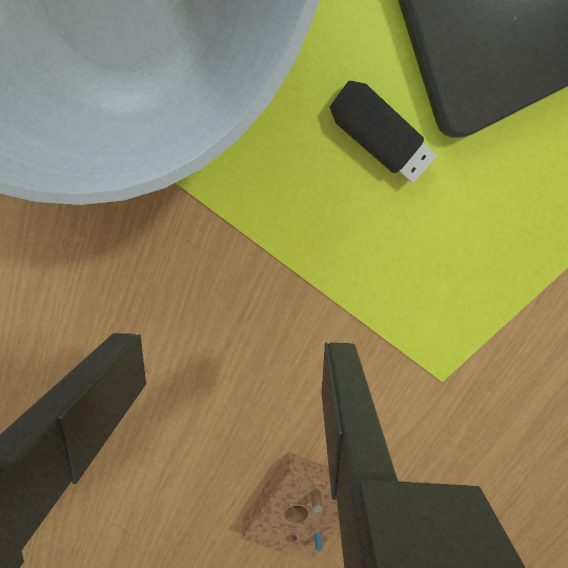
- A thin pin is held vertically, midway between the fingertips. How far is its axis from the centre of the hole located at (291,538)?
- ~164 mm
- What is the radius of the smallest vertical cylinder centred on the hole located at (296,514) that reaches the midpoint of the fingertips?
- ~144 mm
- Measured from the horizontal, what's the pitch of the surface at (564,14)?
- ~0°
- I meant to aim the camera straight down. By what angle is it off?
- ~21°
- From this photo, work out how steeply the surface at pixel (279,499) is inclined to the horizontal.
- ~1°
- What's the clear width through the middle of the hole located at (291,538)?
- ~7 mm
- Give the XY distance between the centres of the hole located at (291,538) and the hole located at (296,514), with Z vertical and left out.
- ~21 mm
